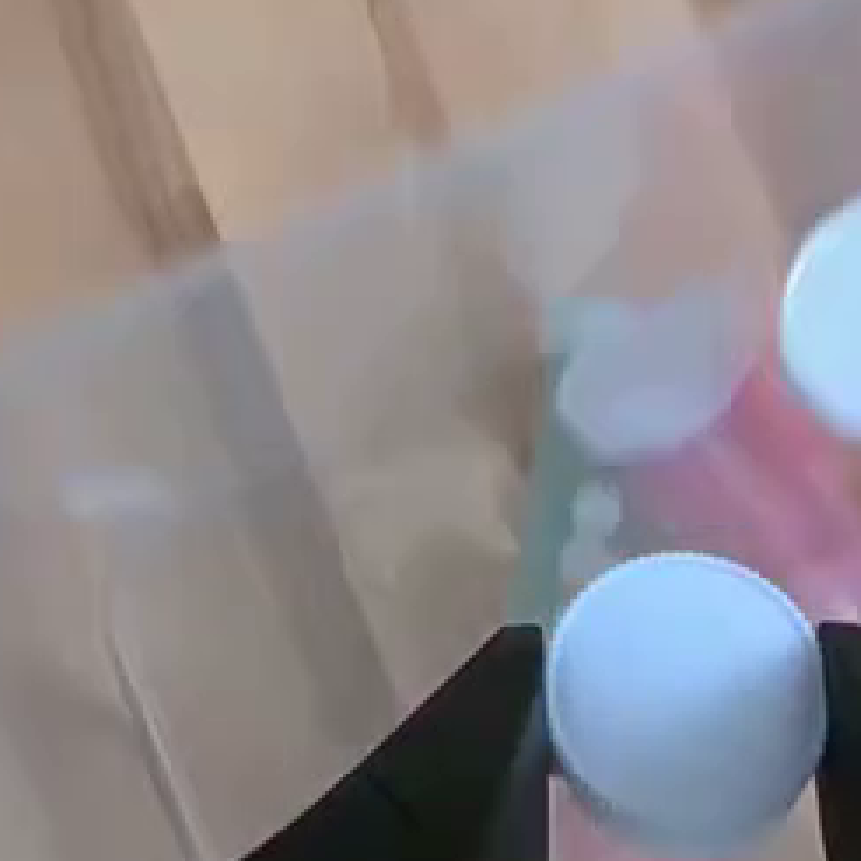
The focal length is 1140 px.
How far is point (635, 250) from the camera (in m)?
0.185
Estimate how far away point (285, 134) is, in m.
0.192
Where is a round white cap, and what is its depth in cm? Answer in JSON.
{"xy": [684, 649], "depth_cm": 9.6}
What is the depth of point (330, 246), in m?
0.192
